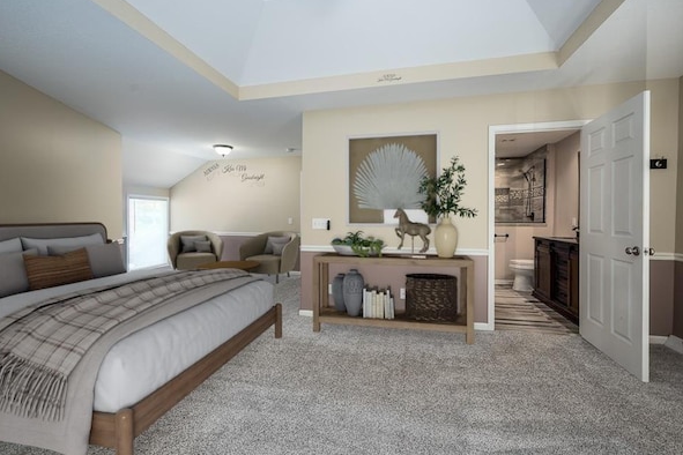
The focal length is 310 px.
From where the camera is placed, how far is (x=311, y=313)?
144 inches

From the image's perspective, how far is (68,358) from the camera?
135cm

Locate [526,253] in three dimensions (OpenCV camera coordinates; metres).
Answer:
(3.08, 0.43, 5.22)

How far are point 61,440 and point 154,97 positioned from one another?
10.3ft

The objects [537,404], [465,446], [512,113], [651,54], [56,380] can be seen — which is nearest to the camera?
[56,380]

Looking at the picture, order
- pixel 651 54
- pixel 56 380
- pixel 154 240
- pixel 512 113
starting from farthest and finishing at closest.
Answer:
pixel 154 240, pixel 512 113, pixel 651 54, pixel 56 380

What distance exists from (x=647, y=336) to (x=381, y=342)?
1.89 metres

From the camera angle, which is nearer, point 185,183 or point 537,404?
point 537,404

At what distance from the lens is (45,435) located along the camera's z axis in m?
1.32

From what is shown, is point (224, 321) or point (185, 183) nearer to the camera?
point (224, 321)

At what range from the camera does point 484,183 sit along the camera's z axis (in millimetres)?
3174

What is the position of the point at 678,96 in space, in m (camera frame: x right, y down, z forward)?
(3.00, -1.17, 2.76)

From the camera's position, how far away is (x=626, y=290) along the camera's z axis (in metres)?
2.34

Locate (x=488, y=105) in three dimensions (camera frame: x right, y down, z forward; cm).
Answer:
(148, -123, 314)

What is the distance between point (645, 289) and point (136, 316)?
3171 mm

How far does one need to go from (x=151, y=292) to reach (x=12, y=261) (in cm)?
139

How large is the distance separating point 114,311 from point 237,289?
88 cm

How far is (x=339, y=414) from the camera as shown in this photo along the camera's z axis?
184cm

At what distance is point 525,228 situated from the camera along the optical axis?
5.23 metres

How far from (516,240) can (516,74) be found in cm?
334

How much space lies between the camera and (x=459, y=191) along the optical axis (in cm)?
321

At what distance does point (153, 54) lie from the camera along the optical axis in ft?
8.22

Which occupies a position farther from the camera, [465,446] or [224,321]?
[224,321]
